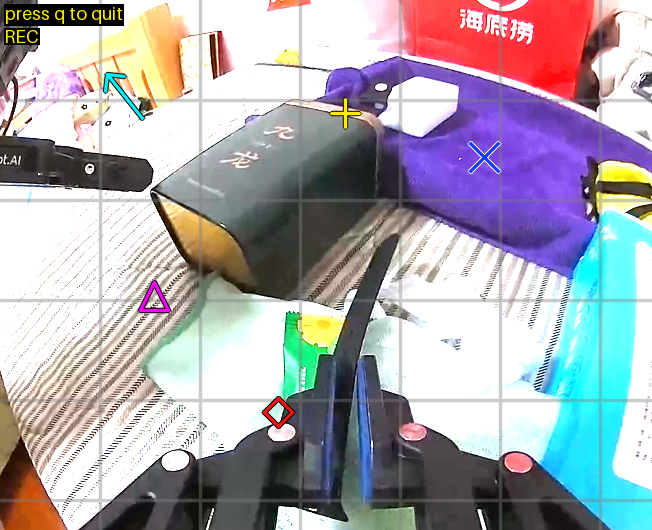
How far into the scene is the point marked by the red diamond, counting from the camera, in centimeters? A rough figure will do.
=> 13 cm.
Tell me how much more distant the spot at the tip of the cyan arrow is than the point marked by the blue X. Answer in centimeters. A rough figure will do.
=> 75 cm.
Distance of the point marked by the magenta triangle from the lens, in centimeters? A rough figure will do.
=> 20 cm.
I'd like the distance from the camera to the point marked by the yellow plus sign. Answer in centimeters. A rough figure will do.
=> 20 cm.
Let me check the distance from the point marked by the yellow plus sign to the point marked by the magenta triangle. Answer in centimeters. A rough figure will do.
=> 17 cm.
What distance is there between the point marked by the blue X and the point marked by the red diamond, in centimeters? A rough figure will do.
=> 25 cm.
